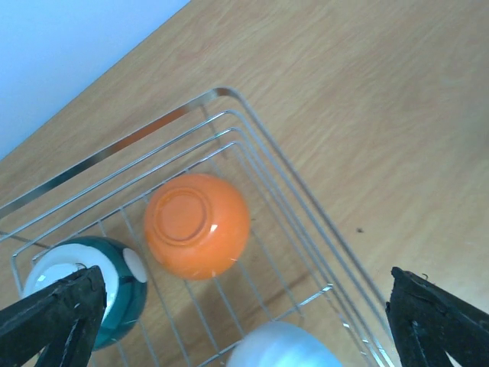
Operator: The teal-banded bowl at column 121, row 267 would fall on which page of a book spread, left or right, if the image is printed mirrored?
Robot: right
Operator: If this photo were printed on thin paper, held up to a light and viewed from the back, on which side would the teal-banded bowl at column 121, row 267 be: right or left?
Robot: right
